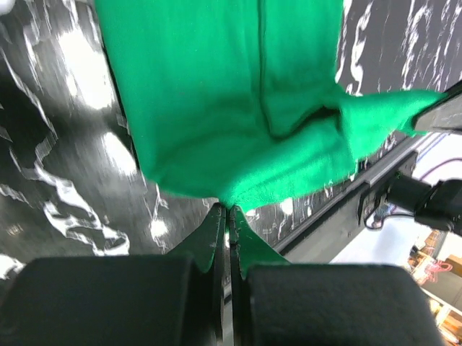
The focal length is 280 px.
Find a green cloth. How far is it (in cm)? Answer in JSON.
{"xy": [224, 81], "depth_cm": 22.2}
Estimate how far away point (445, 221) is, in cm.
44.3
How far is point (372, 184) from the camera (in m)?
0.50
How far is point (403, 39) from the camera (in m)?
0.38
